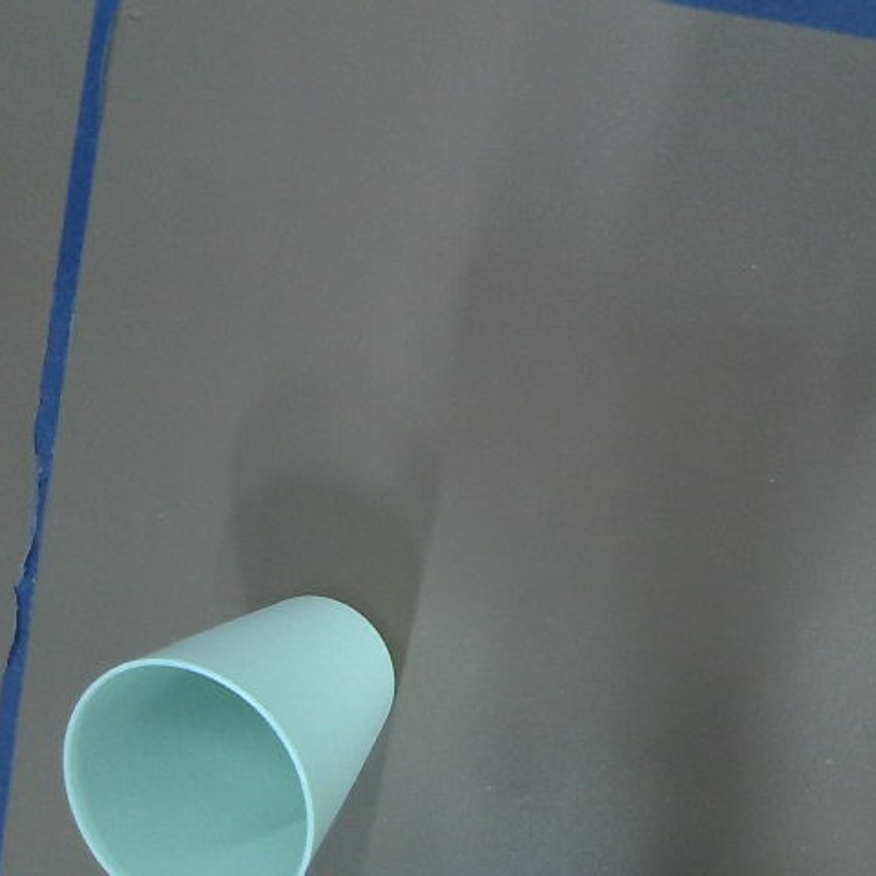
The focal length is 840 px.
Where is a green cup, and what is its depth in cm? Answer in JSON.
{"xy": [216, 752], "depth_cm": 27.3}
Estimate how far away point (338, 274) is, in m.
0.281
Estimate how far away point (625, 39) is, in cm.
24.8
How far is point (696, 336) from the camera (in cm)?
25.5
